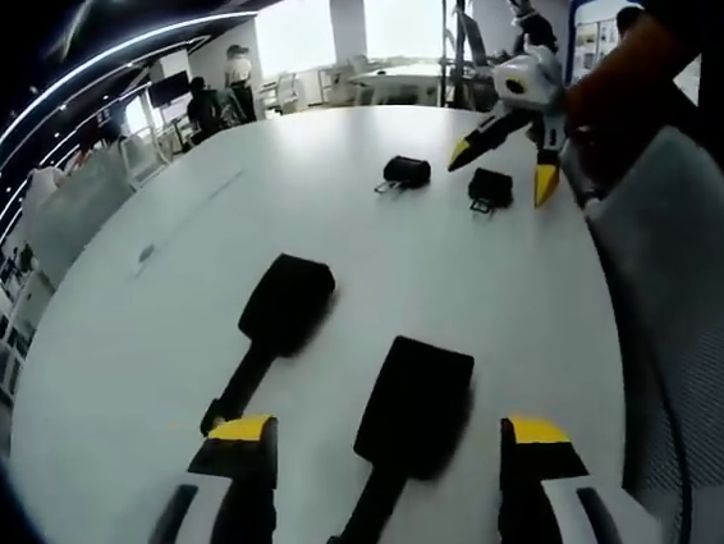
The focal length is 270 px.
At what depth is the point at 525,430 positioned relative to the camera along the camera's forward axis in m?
0.078

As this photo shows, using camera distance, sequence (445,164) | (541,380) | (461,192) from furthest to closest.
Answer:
1. (445,164)
2. (461,192)
3. (541,380)

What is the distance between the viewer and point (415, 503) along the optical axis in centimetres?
10.7

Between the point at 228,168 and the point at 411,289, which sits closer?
the point at 411,289

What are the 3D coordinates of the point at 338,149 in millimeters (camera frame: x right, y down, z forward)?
(-45, -219, 448)

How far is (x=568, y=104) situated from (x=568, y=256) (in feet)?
0.624

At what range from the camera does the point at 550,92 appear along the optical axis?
19.3 cm

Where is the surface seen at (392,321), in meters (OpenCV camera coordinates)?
(0.022, 0.036, 0.194)

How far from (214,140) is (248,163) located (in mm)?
507

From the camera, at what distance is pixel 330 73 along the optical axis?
139.34 inches

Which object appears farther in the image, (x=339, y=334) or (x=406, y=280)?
(x=406, y=280)

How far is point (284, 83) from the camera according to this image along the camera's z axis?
3.401 metres

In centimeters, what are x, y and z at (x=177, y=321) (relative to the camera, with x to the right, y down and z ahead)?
(-19.0, 4.7, 22.6)

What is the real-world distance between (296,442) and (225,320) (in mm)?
127

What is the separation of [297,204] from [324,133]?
297 mm

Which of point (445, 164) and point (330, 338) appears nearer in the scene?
point (330, 338)

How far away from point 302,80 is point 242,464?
16.423ft

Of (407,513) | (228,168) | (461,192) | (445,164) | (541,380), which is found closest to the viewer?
(407,513)

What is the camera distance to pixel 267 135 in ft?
2.063

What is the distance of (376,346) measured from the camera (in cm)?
18.2

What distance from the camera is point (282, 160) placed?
456mm

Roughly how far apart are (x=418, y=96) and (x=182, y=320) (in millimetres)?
2739

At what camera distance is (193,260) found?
290 millimetres
